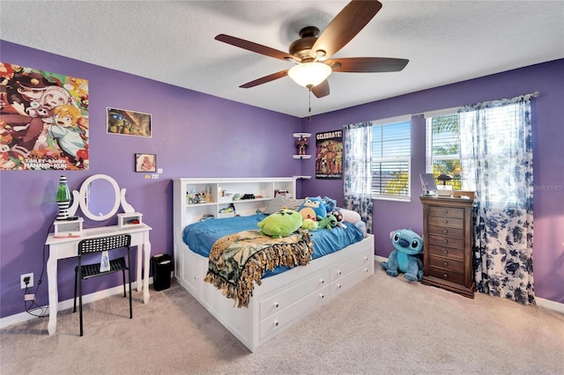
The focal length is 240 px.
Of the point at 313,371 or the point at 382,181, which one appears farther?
the point at 382,181

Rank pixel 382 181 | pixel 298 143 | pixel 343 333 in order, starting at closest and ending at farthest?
pixel 343 333, pixel 382 181, pixel 298 143

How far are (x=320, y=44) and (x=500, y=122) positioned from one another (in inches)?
99.9

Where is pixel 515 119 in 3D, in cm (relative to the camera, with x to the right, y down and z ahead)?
(259, -76, 262)

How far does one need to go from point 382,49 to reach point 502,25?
871 millimetres

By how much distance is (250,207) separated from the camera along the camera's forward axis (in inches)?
160

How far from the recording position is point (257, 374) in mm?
1638

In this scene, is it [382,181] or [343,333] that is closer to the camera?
[343,333]

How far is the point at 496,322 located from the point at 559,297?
913 mm

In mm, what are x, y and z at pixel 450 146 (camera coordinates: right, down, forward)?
(2243, -545, 3150)

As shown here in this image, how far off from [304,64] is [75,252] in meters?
2.58

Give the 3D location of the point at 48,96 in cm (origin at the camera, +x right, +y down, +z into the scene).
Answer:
(-233, -91, 236)

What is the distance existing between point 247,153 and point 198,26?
2270mm

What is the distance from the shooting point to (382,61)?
1.77 m

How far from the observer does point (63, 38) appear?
209 centimetres

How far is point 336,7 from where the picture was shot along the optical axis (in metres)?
1.68

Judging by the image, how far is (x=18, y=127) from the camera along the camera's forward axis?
87.9 inches

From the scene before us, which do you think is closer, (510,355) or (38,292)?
(510,355)

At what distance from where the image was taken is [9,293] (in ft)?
7.24

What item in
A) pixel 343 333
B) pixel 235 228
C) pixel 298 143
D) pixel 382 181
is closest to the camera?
pixel 343 333

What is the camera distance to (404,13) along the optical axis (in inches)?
68.5

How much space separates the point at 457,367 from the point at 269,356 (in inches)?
53.6

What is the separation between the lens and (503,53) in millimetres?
2299
